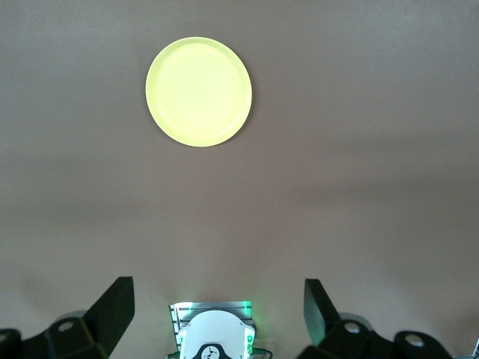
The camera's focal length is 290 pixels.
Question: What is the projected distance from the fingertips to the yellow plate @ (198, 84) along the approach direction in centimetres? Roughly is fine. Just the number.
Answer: 37

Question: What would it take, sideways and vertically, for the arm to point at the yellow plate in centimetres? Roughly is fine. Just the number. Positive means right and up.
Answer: -6, 19

